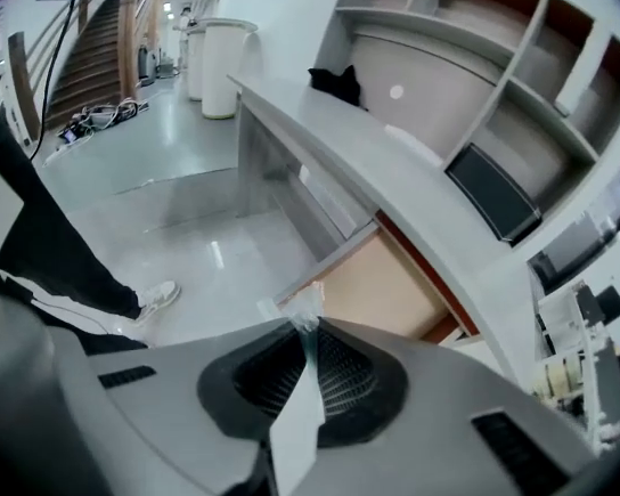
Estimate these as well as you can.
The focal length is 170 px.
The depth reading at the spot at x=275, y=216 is 40.7 inches.
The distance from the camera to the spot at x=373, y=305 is 10.8 inches.
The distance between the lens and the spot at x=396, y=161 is 9.8 inches.
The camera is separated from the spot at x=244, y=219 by 37.9 inches.
